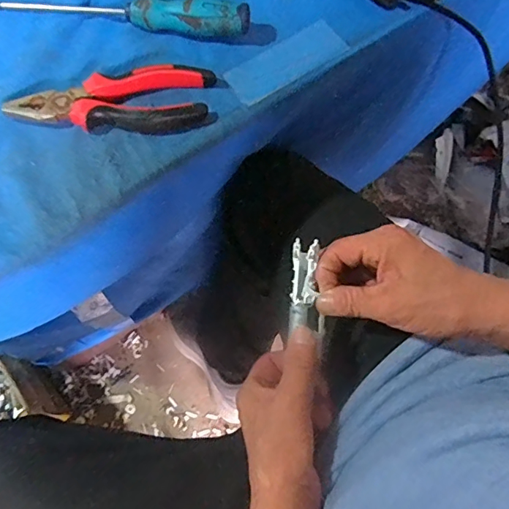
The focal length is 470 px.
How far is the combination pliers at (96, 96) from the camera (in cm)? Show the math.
Edges: (0, 108), (207, 108)
Real size parallel to the image plane ~ 16.8 cm
Size in pixels = 207 - 0 = 207 px
Depth = focal length * real size / size in pixels = 470 * 16.8 / 207 = 38.1 cm
